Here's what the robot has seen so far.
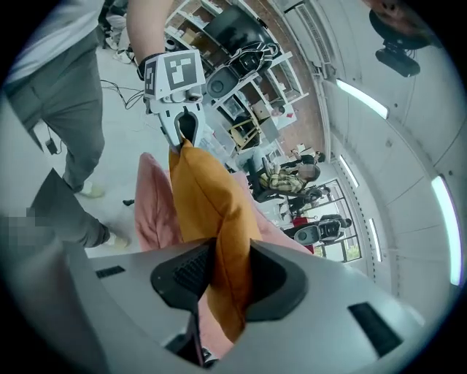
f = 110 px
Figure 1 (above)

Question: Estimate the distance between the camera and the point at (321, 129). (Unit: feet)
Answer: 10.9

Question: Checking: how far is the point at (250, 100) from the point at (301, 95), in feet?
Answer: 4.2

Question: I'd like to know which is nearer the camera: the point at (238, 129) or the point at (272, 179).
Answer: point at (272, 179)

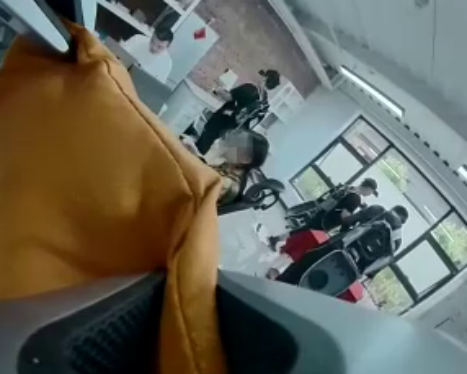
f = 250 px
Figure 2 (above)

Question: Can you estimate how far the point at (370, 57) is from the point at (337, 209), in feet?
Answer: 7.2

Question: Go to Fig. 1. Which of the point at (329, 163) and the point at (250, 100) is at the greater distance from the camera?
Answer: point at (329, 163)

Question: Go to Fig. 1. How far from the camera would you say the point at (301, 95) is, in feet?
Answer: 6.4

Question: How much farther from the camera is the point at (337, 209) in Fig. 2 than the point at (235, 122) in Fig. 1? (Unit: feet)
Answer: 4.4

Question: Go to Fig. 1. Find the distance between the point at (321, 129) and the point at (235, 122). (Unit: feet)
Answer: 12.2

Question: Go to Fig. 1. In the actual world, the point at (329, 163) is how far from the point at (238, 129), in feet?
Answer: 16.9

